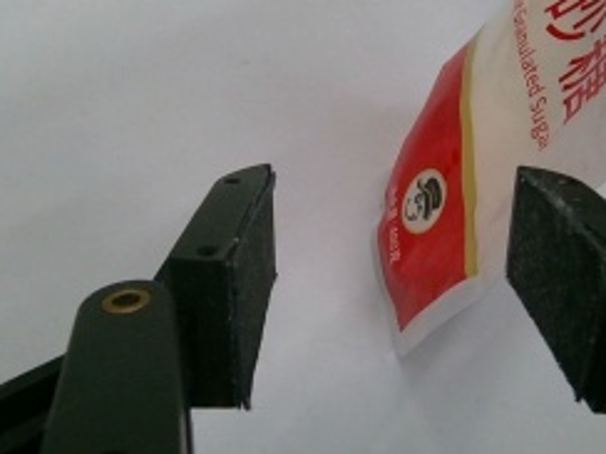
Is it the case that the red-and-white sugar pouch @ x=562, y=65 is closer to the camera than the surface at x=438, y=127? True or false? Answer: true
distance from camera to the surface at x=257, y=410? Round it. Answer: approx. 7 inches
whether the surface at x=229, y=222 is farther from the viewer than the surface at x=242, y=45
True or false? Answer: false
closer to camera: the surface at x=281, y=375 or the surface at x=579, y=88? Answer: the surface at x=579, y=88
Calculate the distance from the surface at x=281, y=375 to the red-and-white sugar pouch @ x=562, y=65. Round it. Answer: approx. 5 inches
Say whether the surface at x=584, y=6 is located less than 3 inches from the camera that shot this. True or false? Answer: false
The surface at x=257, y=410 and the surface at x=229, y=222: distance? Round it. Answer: approx. 4 inches
